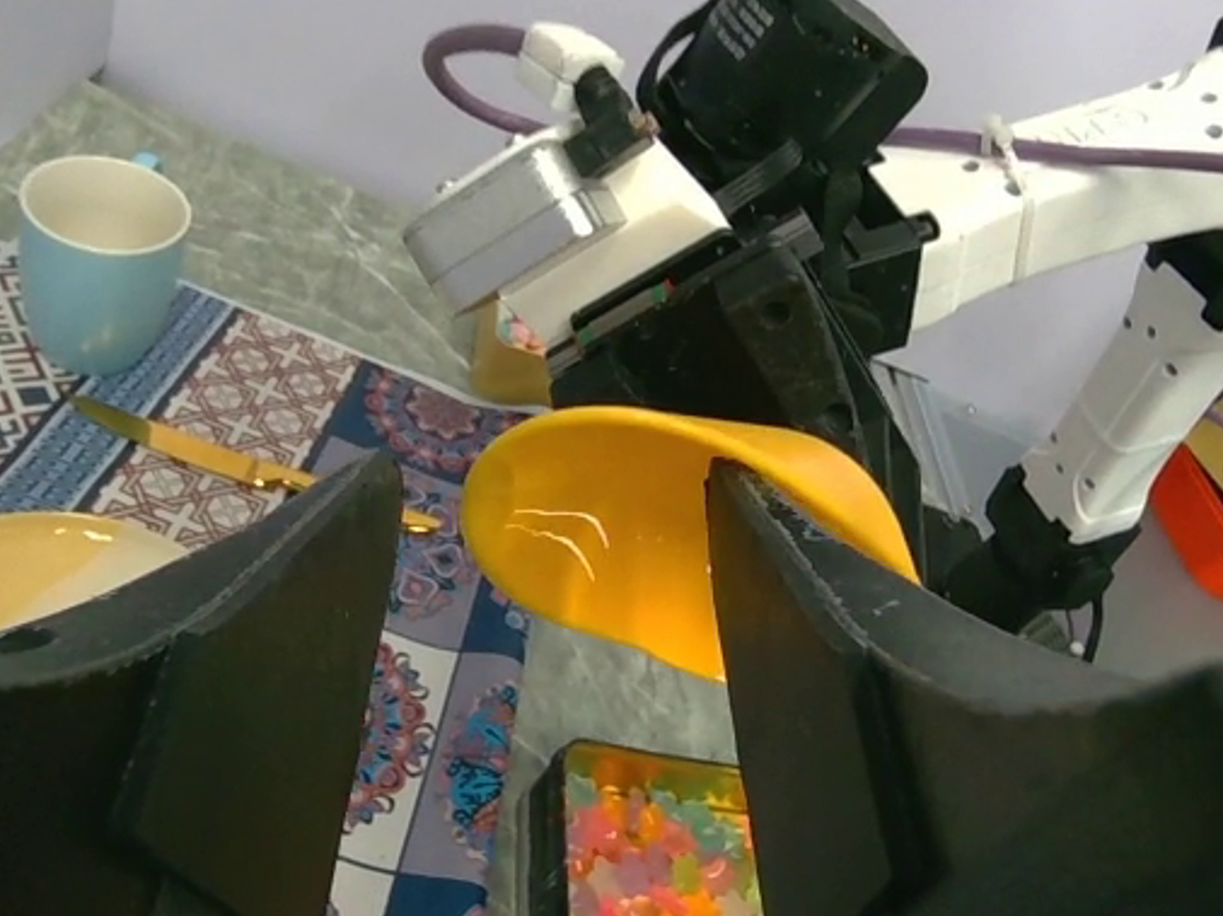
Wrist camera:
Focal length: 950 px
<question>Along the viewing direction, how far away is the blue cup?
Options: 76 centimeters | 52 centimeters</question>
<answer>52 centimeters</answer>
